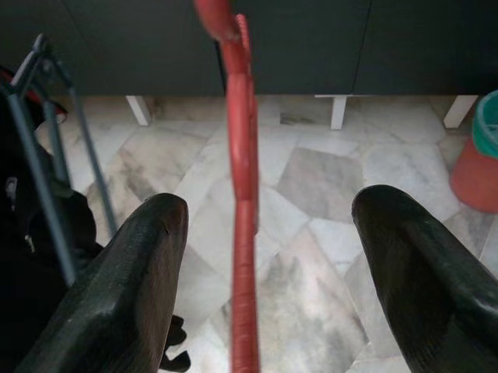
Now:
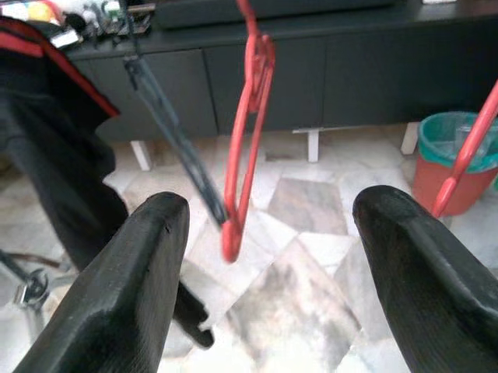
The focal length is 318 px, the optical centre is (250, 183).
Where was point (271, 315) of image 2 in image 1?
[270, 314]
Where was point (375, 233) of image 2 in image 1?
on the gripper
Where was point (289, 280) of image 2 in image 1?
[293, 275]
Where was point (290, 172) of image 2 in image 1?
[308, 140]
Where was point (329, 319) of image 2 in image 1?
[334, 327]
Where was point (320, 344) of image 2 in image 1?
[321, 355]
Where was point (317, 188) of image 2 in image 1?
[337, 164]
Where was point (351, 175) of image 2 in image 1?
[379, 150]
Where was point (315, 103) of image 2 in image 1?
[347, 65]
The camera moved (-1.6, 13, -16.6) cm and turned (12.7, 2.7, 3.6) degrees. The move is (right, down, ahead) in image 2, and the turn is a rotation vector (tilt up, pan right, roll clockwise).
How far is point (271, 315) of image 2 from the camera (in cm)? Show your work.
In image 1: (270, 314)
Lens distortion: small
Without the rotation = (270, 314) rotated by (-12.7, -2.7, -3.6) degrees = (268, 405)
Shift in y = 405 - 315 = 90 px
Pixels from centre = 405 - 183 = 222 px
Depth = (focal length * move down - pixels from centre * move ahead) / shift = (318 * 13 - 222 * (-16.6)) / 90 = (4134 - (-3685.2)) / 90 = 7819.2 / 90 = 86.9 cm
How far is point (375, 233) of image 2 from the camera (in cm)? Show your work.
In image 1: it moves with the camera, so can't triangulate
Depth by eye: about 8.7 cm
